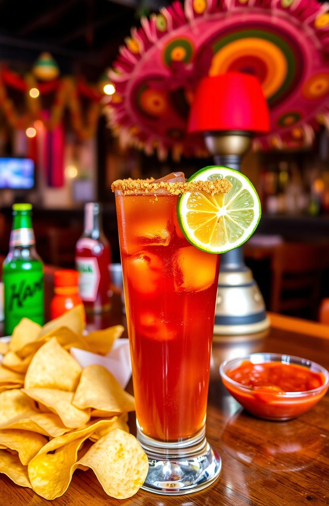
the lime slice seen at column 220, row 212 est. width: 6 centimeters
camera-nearest of the metal lamp stand seen at column 233, row 265 and the lime slice seen at column 220, row 212: the lime slice
the tall glass seen at column 168, row 341 length estimate: 20 centimeters
true distance the white napkin seen at column 109, row 361 to the tortilla chip seen at column 58, row 462: 12 centimeters
which farther the white napkin seen at column 109, row 361 or the tortilla chip seen at column 58, row 462: the white napkin
